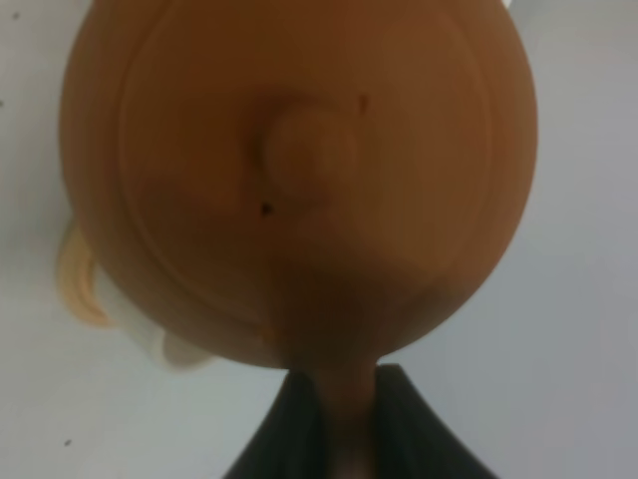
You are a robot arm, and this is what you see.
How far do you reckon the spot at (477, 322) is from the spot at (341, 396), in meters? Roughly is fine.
0.33m.

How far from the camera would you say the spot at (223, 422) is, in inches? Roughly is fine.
15in.

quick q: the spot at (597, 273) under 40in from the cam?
Yep.

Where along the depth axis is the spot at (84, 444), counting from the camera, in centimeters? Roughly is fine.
26cm.

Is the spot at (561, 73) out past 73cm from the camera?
Nope.

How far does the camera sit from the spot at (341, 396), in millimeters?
103mm.

